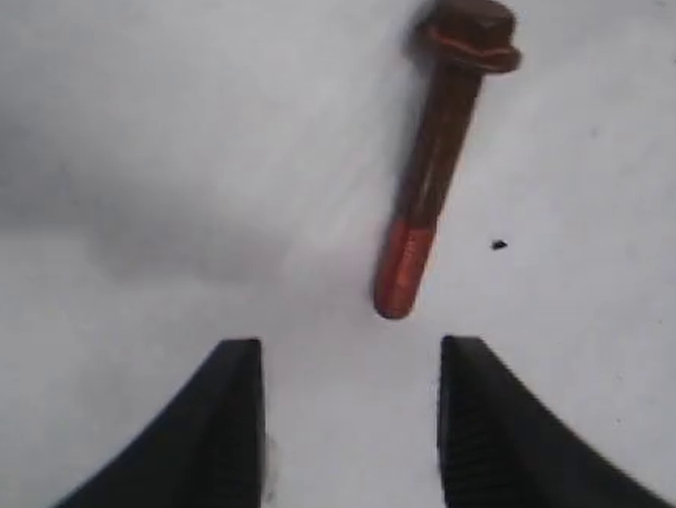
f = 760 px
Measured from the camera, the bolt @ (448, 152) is 14.4 cm away.
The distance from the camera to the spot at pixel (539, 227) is 17.1 cm.
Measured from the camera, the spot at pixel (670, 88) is 16.2 cm away.
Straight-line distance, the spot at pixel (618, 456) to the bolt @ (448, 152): 14.9 cm.
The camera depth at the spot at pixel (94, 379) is 14.5 cm.
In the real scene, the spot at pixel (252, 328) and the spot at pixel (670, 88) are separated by 10.2 cm, point to point.
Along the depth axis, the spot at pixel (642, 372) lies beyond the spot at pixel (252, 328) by 7.2 cm.
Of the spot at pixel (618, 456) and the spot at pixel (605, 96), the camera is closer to the spot at pixel (605, 96).
